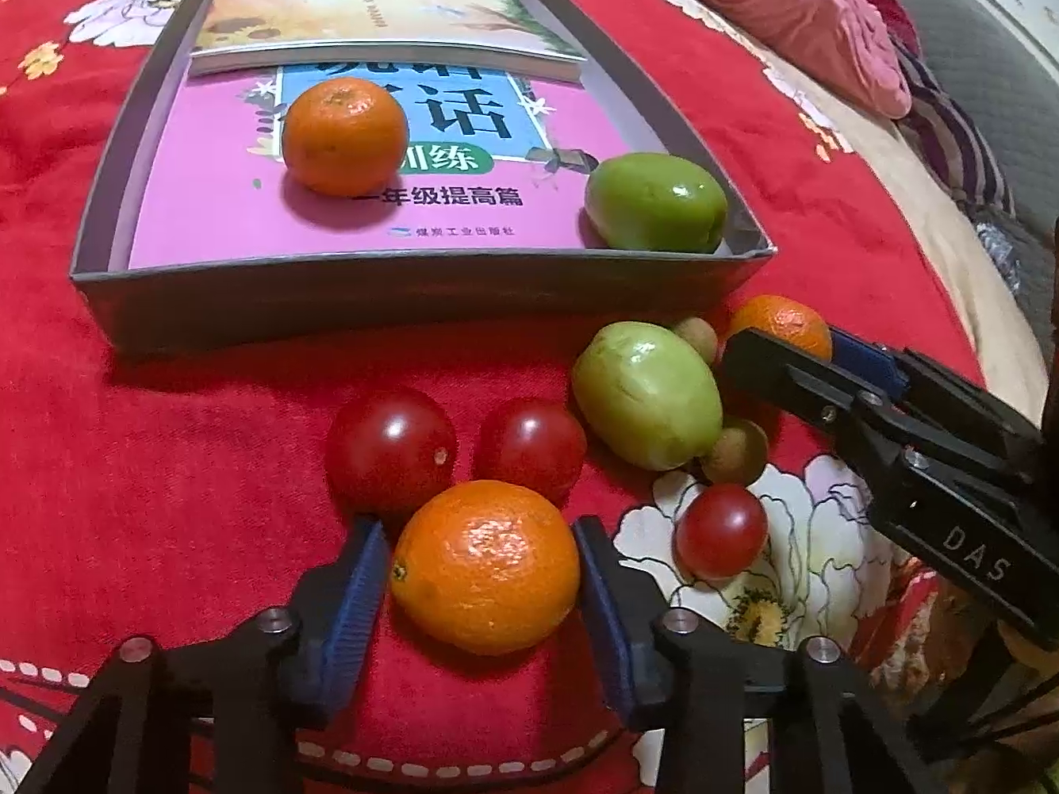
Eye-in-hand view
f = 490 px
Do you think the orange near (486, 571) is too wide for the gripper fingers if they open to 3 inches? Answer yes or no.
No
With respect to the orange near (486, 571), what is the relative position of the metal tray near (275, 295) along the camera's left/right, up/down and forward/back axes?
Left 2.0 inches, then up 2.4 inches, then forward 0.5 inches
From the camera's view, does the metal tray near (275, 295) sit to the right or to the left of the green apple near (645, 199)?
Left
